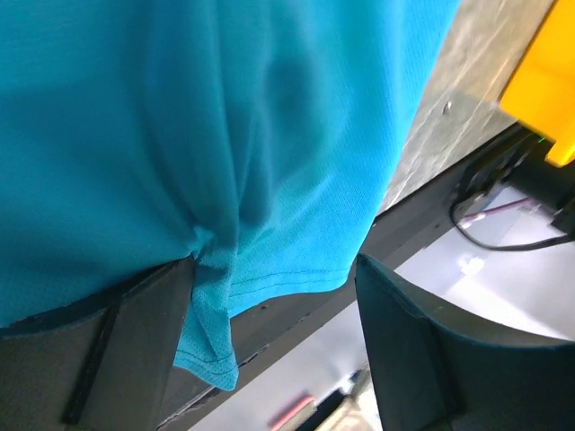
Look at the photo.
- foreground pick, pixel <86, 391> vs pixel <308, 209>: Pixel <86, 391>
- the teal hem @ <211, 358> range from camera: 6.4 in
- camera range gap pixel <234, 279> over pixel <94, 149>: 2.6 in
